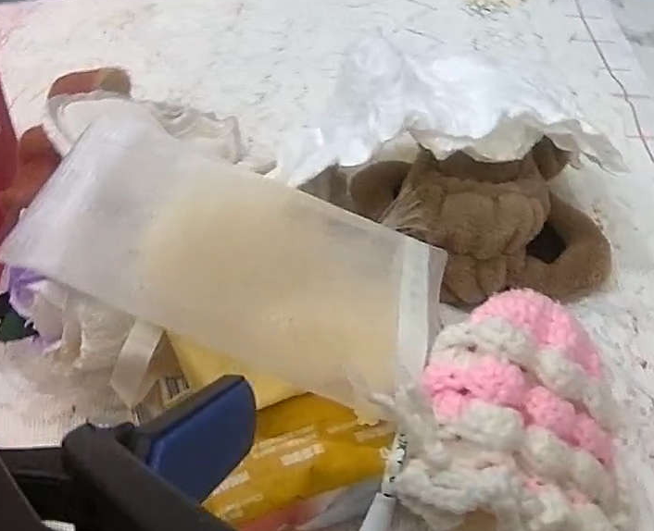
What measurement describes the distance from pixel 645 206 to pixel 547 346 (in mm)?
179

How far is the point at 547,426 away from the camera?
196 mm

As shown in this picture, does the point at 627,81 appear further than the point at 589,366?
Yes

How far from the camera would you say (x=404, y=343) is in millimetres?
230

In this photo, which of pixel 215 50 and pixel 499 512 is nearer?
pixel 499 512

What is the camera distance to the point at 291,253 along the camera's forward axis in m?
0.237

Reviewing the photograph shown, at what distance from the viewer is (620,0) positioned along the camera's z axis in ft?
1.836

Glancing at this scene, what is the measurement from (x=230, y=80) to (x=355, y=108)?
0.614ft

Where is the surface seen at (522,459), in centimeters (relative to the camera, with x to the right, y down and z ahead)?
(5.4, 5.6, 18.8)

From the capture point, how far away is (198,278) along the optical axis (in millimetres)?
232

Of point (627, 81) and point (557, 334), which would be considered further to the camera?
point (627, 81)

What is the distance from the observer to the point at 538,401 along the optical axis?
19.9 centimetres

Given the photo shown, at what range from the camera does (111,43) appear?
532 mm

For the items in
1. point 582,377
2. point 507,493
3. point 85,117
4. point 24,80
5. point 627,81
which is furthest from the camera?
point 24,80

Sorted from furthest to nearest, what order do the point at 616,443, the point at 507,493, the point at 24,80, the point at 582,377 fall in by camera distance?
the point at 24,80, the point at 616,443, the point at 582,377, the point at 507,493

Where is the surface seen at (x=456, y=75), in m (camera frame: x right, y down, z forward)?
(0.060, -0.091, 0.319)

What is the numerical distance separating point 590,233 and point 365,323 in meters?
0.139

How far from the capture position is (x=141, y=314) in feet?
0.735

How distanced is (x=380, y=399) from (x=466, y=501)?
0.053 m

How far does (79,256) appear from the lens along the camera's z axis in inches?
8.77

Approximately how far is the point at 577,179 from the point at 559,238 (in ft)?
0.222

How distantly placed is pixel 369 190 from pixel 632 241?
136mm

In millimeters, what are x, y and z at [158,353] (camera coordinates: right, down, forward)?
(-58, 30, 232)
